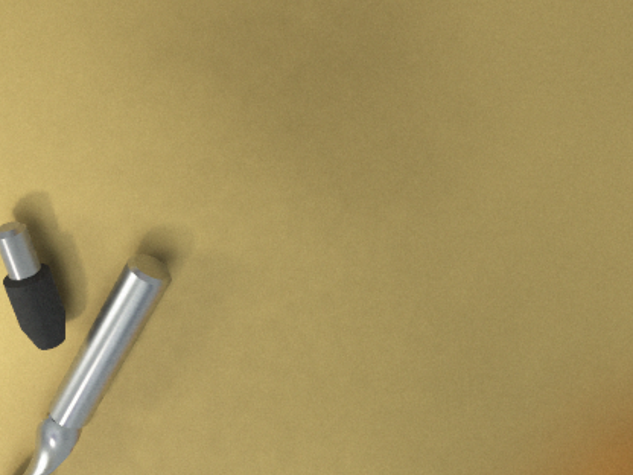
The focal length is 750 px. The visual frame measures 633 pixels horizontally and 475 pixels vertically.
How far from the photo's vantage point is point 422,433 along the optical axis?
229mm

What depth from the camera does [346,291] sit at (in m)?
0.204

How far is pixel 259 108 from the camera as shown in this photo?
0.178m

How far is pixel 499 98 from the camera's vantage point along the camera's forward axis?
7.16 inches

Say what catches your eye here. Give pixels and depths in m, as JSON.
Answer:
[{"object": "plug", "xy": [31, 288], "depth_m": 0.183}]

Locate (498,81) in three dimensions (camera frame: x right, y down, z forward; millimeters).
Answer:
(43, -37, 180)

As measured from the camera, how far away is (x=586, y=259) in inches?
8.06

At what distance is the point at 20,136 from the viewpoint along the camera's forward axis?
0.580 feet

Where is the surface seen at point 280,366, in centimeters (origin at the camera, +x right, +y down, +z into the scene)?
(-1.0, 3.7, 21.3)

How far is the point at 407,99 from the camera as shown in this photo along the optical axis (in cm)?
18.0

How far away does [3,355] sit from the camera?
205mm
